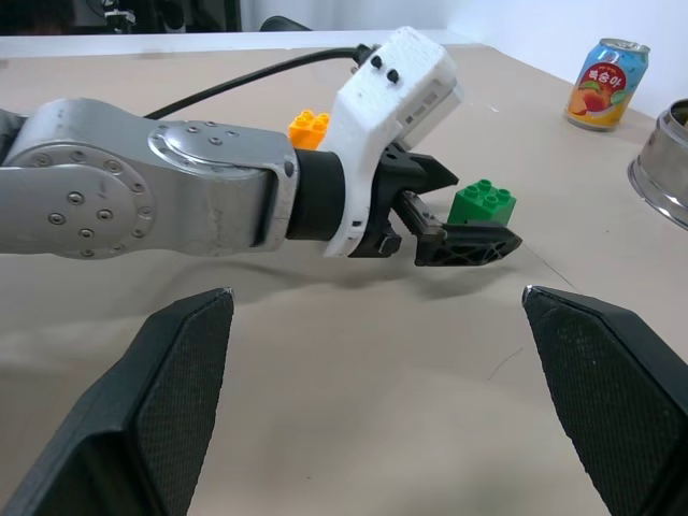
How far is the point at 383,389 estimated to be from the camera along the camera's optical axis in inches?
8.02

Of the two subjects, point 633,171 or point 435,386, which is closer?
point 435,386

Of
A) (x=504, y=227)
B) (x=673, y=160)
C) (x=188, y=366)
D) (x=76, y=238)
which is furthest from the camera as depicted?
(x=673, y=160)

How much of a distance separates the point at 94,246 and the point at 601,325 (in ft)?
0.58

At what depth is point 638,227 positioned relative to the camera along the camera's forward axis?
0.33m

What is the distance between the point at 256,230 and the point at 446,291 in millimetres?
123

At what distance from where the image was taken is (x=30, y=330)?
0.722 ft

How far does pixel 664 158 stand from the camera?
36.1 centimetres

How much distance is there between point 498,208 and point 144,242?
209 mm

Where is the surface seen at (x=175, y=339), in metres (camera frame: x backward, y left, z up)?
(-0.071, 0.027, -0.014)

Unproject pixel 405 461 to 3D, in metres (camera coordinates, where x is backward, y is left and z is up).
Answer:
(-0.178, -0.029, -0.087)

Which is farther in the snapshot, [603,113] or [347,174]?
[603,113]

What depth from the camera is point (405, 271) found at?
0.27 meters

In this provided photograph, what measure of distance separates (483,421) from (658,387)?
143 millimetres

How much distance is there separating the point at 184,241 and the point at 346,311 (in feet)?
0.32

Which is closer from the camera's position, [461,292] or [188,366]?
[188,366]

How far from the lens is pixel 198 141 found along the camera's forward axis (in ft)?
0.59

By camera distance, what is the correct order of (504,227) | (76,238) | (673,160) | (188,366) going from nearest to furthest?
1. (188,366)
2. (76,238)
3. (504,227)
4. (673,160)

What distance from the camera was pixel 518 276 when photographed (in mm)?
272

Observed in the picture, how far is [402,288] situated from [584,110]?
38.7 cm

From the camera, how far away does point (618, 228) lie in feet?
1.07

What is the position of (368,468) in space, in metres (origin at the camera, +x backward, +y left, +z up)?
(-0.175, -0.013, -0.088)

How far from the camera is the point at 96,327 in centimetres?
22.3
